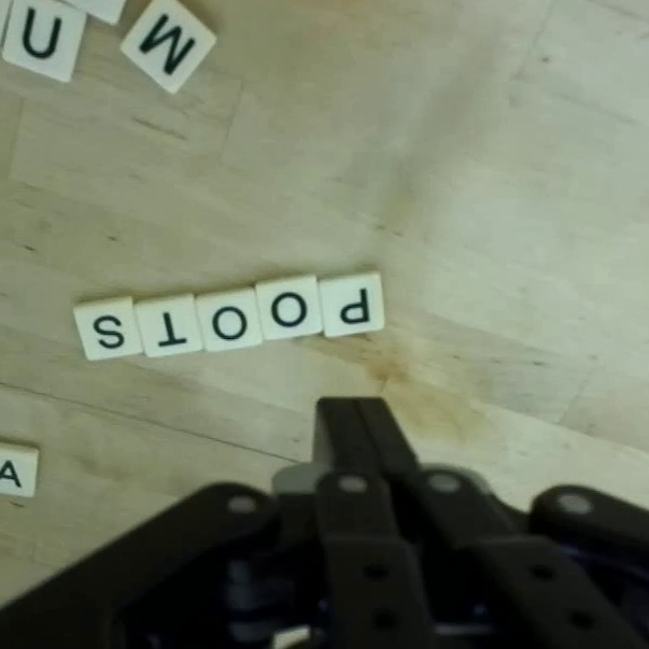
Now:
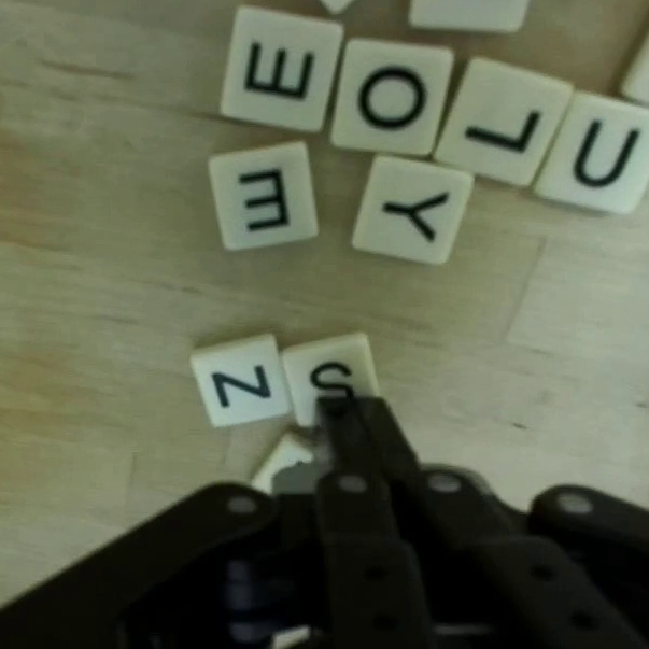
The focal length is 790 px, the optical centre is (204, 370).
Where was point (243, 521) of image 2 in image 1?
on the gripper
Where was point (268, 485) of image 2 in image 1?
out of view
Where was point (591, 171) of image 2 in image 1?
[35, 46]
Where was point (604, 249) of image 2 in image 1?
[63, 110]
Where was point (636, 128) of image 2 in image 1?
[59, 17]
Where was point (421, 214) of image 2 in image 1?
out of view
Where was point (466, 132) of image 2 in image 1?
out of view
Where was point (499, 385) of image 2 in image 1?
[9, 213]
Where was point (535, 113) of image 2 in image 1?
out of view
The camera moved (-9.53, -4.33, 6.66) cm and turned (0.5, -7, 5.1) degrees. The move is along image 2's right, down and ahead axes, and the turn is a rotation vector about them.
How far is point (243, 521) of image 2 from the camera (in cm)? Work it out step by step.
Same point in image 1: it moves with the camera, so can't triangulate
Depth ≈ 11.5 cm
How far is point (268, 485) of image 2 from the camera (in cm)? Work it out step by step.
Same point in image 1: out of view, so can't triangulate
Depth ≈ 18.3 cm
